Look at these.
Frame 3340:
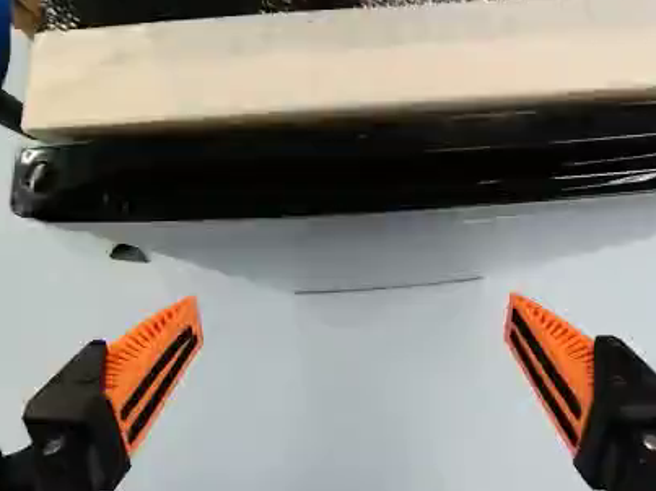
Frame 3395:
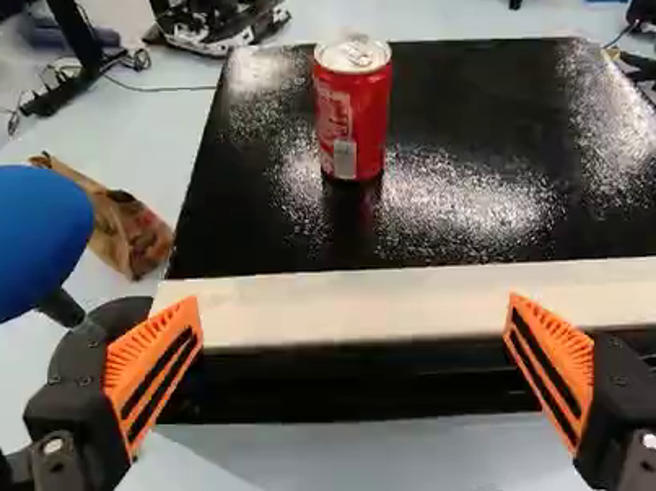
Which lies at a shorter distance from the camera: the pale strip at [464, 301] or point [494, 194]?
the pale strip at [464, 301]

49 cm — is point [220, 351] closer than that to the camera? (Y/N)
Y

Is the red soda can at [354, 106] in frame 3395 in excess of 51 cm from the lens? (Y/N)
N

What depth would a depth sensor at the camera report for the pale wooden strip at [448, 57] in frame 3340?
16.5 cm

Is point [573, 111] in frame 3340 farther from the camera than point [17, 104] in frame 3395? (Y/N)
N

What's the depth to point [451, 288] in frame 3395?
26.3 cm

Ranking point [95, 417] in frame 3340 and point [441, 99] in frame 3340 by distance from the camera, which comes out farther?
point [441, 99] in frame 3340

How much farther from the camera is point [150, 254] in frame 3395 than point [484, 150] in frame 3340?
102.8 cm

